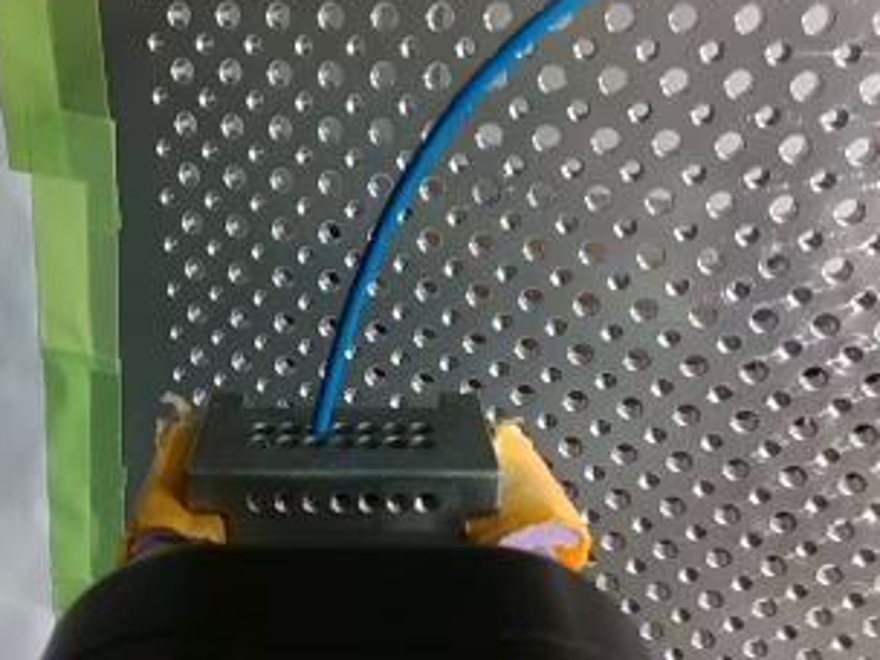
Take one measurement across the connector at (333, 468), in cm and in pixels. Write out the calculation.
Actual size ~ 4.4 cm
Edges: (189, 468), (496, 468)
Size in the image = 496 - 189 = 307 px
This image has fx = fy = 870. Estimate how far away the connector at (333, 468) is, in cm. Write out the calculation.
Distance from the camera = focal length * actual size / size in the image = 870 * 4.4 / 307 = 12.5 cm
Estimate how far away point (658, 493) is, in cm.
34.6
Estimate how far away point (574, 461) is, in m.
0.35
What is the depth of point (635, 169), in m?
0.31
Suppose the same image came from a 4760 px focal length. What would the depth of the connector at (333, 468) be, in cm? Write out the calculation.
Distance from the camera = focal length * actual size / size in the image = 4760 * 4.4 / 307 = 68.2 cm
